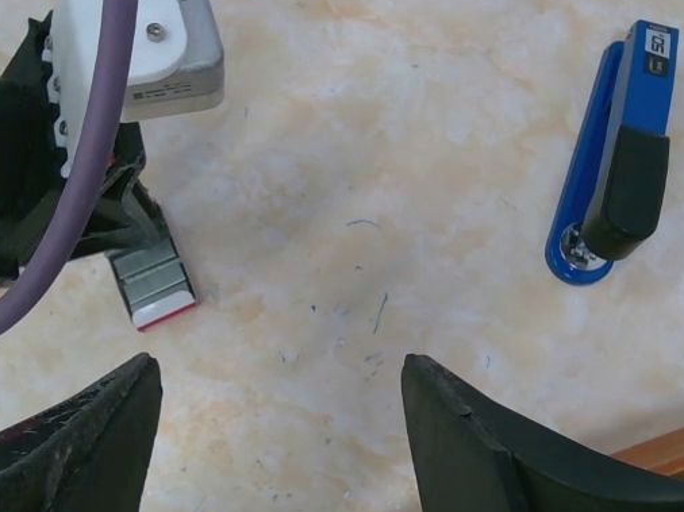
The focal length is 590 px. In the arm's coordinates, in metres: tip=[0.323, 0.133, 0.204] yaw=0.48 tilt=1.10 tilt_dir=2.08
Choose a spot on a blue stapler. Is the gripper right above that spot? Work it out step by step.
Blue stapler: pixel (607, 214)
Where the gripper would land: (310, 398)
Error right in the image ≈ 0.145 m
Error up in the image ≈ 0.084 m
Image right, in the arm's axes = (cos(yaw), sin(yaw)) = (cos(0.48), sin(0.48)) = (0.887, 0.462)
Image up, in the arm's axes = (-sin(yaw), cos(yaw)) = (-0.462, 0.887)
Move = error right × image right + error up × image up = 0.145 × (0.887, 0.462) + 0.084 × (-0.462, 0.887) = (0.090, 0.141) m
New position = tip + move = (0.323, 0.133) + (0.090, 0.141) = (0.413, 0.274) m
Length of the move = √(0.090² + 0.141²) = 0.167 m
Lined up (within 0.02 m)? 0.167 ≥ 0.02, so no
